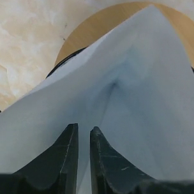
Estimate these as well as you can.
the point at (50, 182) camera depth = 67 mm
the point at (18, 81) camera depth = 286 mm
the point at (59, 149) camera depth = 102 mm
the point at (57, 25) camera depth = 271 mm
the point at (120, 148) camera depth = 175 mm
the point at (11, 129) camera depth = 135 mm
